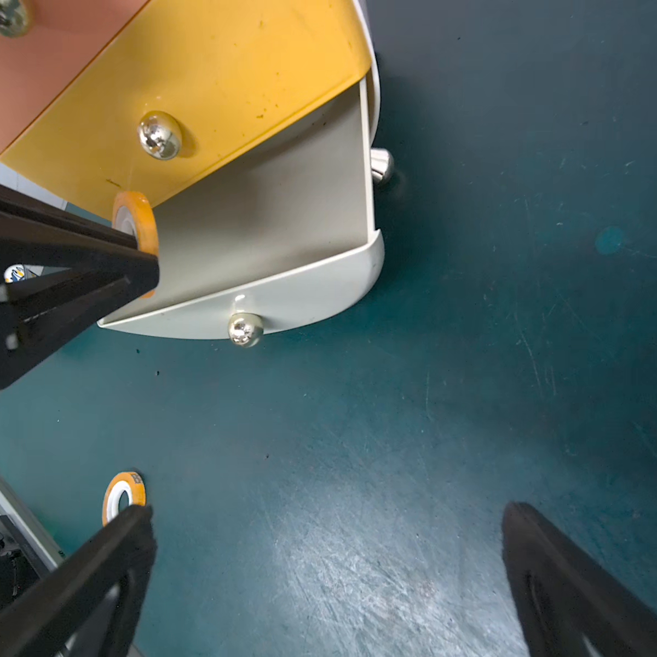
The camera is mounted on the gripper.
Is the silver knob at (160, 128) closer to the image's right edge than to its left edge? No.
From the camera's perspective, if the gripper moves sideways to knock the silver knob aside, is the gripper side farthest from the silver knob its right or left? Right.
